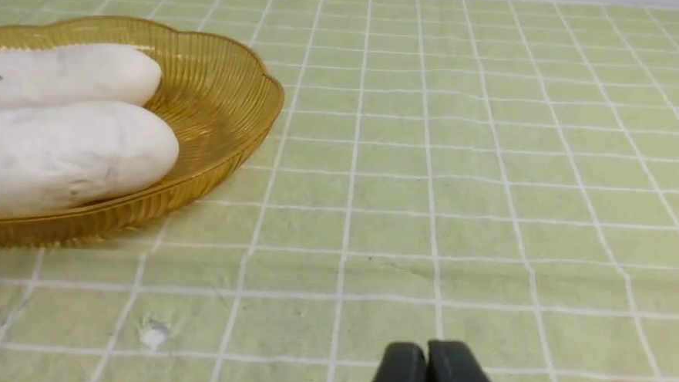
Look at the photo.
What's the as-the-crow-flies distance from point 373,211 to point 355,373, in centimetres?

About 12.2 cm.

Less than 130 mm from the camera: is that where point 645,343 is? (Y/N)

N

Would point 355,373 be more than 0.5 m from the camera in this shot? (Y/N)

N

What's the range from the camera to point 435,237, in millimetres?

380 mm from the camera.

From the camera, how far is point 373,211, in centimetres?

Close to 40.0 cm.

